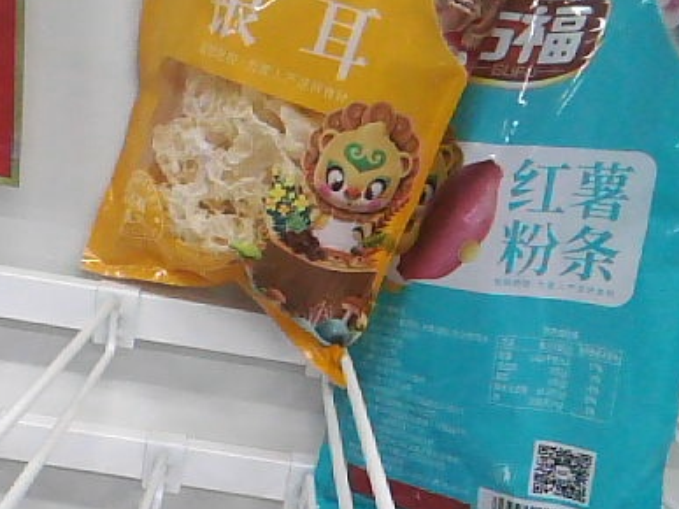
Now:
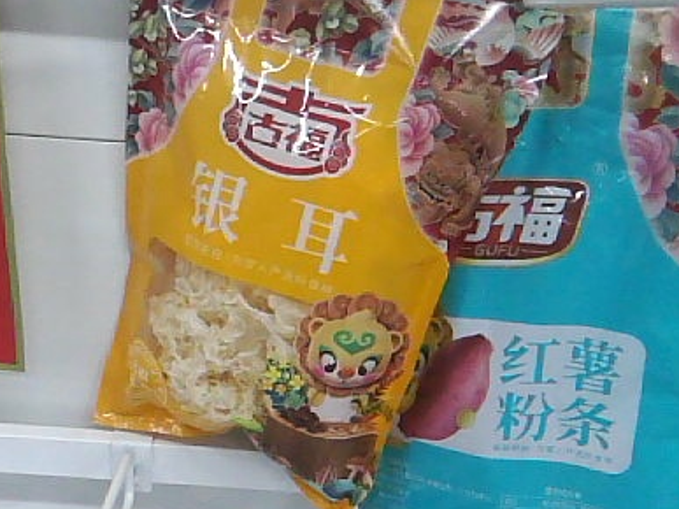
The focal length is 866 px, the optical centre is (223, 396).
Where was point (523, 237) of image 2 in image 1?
[542, 58]
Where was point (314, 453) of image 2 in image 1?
[311, 285]
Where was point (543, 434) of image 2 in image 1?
[545, 268]
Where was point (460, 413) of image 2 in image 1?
[463, 246]
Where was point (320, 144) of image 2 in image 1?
out of view
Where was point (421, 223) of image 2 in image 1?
[443, 29]
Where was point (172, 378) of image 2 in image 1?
[171, 205]
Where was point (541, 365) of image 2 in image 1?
[550, 191]
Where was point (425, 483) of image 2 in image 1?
[420, 328]
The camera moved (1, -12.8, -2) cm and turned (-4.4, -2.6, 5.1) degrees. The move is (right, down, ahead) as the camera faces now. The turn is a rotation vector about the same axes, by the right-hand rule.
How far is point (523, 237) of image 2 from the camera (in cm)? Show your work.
Same point in image 1: (542, 58)
Lens distortion: small
Without the rotation = (542, 58) rotated by (4.4, 2.6, -5.1) degrees = (563, -59)
Shift in y = -59 - 237 = -296 px
Pixels from centre = -59 - 396 = -455 px
Depth = (focal length * move down - pixels from centre * move ahead) / shift = (866 * (-12.8) - (-455) * (-2)) / (-296) = (-11084.8 - 910) / (-296) = -11994.8 / (-296) = 40.5 cm
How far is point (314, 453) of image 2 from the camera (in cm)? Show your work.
Same point in image 1: (311, 285)
Lens distortion: small
Without the rotation = (311, 285) rotated by (4.4, 2.6, -5.1) degrees = (339, 207)
Shift in y = 207 - 453 = -246 px
Pixels from centre = 207 - 396 = -189 px
Depth = (focal length * move down - pixels from centre * move ahead) / shift = (866 * (-12.8) - (-189) * (-2)) / (-246) = (-11084.8 - 378) / (-246) = -11462.8 / (-246) = 46.6 cm
